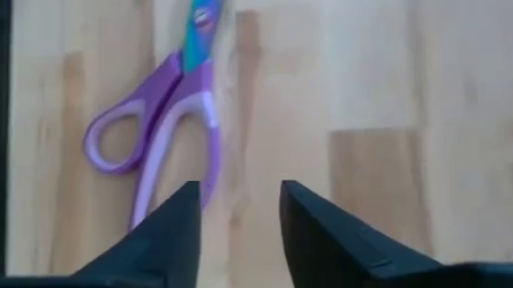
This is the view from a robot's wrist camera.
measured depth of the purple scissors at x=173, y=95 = 20.1 cm.
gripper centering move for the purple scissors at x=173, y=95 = Left 2.7 cm, up 0.3 cm.
